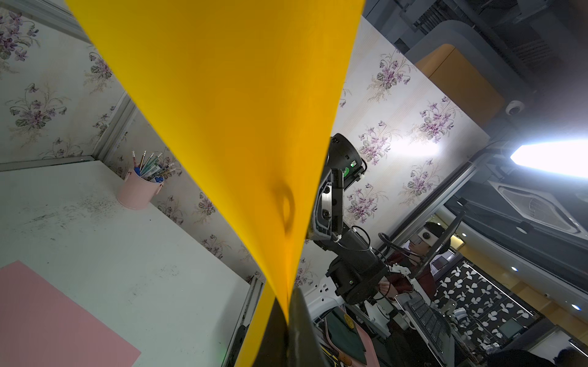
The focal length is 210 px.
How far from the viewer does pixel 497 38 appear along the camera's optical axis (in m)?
1.711

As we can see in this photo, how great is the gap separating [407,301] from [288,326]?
2.332 feet

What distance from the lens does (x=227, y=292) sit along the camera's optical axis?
0.701m

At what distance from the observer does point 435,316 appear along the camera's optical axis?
750 mm

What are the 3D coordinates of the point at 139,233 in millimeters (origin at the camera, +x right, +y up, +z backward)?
(-466, -153, -637)

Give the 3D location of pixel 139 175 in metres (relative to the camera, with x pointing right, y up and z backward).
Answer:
(-0.491, 0.016, -0.669)

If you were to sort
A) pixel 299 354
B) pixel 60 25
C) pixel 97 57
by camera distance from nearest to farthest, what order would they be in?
pixel 299 354, pixel 60 25, pixel 97 57

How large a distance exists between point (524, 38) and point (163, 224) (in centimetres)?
280.9

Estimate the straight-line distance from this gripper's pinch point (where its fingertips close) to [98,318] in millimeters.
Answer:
560

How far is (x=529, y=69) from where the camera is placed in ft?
5.693

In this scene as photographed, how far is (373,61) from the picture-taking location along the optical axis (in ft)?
2.253

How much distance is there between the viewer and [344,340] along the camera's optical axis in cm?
91.9

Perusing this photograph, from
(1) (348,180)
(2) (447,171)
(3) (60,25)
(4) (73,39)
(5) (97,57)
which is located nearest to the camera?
(1) (348,180)

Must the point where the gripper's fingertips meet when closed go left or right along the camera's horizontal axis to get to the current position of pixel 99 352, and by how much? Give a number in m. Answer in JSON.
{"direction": "left", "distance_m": 0.362}

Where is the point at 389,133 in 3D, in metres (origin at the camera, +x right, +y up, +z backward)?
(0.347, 0.155, -0.722)

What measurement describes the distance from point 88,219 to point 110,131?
0.352 meters

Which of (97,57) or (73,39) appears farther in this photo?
(97,57)

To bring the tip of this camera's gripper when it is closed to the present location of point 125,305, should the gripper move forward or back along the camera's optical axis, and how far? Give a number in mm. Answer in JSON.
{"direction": "forward", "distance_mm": 378}

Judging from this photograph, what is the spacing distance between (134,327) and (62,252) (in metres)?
0.229

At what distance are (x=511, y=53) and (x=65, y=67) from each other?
9.178ft

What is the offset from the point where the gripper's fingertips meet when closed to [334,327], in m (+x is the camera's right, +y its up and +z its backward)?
(0.199, -0.577, -0.843)

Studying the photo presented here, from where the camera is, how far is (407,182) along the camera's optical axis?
0.744 meters

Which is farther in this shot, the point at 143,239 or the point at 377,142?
the point at 377,142

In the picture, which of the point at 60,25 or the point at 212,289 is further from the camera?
the point at 212,289

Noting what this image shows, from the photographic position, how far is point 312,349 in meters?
0.062

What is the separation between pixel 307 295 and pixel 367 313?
96.4 cm

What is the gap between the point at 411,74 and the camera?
681mm
